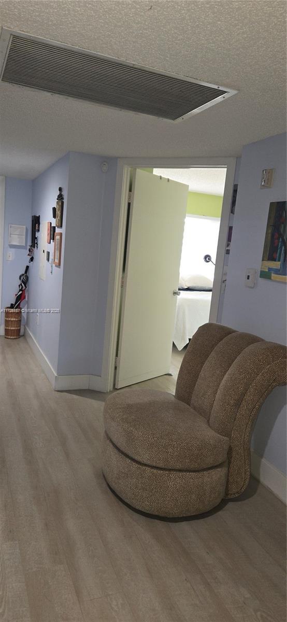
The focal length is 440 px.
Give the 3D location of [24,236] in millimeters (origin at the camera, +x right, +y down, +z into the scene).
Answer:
(-1627, -1017, 6035)

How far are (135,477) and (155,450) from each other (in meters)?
0.20

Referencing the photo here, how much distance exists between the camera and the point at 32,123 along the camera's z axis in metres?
2.86

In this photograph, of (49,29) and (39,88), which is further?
(39,88)

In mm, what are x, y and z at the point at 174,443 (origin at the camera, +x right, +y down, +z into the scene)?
(155, 656, 2188)

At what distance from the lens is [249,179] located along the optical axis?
2.98m

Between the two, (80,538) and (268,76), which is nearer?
(268,76)

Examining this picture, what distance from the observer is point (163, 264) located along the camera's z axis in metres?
4.46

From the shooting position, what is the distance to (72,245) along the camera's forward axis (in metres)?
3.94

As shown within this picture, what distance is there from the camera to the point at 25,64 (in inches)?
74.0

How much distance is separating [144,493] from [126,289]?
7.18ft

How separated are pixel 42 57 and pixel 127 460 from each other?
191 centimetres

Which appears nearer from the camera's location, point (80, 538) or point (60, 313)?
point (80, 538)

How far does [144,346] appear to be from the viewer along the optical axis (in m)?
4.43

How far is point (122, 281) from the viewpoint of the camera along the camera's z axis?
162 inches

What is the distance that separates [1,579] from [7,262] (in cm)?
474

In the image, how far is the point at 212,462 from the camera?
222cm

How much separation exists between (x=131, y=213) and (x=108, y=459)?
2288 mm

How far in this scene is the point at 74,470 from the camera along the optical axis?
275cm

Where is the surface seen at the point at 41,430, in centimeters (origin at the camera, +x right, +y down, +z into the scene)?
(-75, 88, 325)

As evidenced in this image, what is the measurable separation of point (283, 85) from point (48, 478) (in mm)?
2396

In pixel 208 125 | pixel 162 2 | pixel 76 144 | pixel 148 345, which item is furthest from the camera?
pixel 148 345

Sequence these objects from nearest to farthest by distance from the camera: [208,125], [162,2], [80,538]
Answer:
[162,2] → [80,538] → [208,125]
